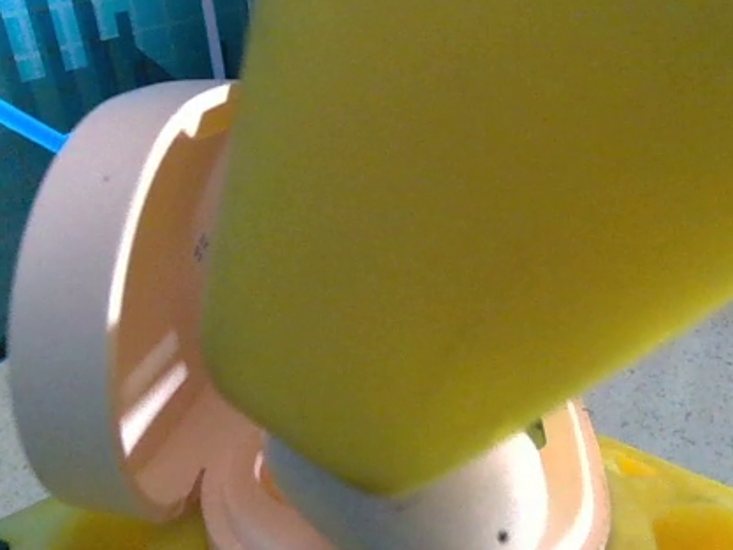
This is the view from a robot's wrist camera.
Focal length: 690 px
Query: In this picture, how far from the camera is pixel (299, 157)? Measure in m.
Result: 0.031 m.
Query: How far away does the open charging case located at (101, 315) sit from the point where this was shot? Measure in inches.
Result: Approximately 1.9 in.
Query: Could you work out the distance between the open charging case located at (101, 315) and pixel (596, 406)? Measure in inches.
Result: About 18.6 in, straight-line.
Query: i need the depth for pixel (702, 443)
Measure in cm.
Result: The camera is 43.4 cm from pixel (702, 443).
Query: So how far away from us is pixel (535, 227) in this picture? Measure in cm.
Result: Roughly 2.9 cm from the viewpoint.
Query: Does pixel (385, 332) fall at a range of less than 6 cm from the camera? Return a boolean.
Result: true
